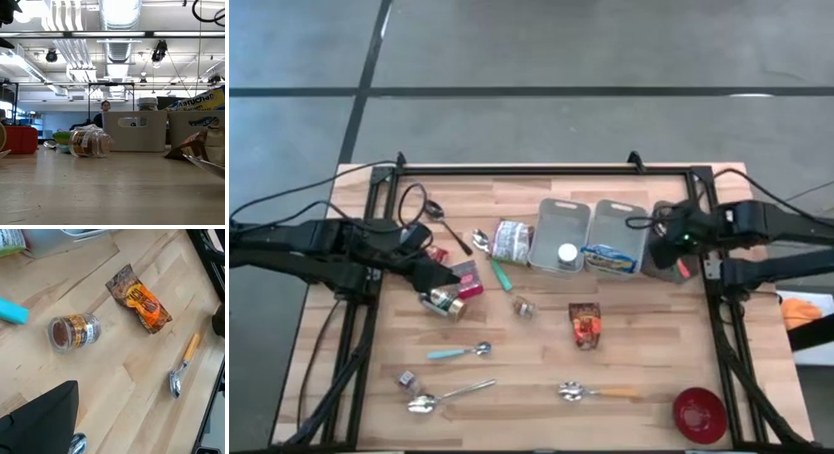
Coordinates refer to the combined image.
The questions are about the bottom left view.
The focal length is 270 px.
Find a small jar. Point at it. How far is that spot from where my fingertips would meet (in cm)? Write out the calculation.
Where the fingertips would meet: at (156, 390), depth ≈ 11.0 cm
Small jar: at (73, 330), depth ≈ 30.4 cm
Forward = object depth − fingertip depth = 30.4 − 11.0 = 19.4 cm
Right of the fingertips ≈ -7.5 cm
Down from the fingertips ≈ -3.4 cm
Total distance = √(forward² + right² + down²) = √(19.4² + (-7.5)² + (-3.4)²) = 21.1 cm
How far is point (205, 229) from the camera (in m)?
0.68
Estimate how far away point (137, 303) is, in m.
0.44
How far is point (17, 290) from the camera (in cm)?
30.5
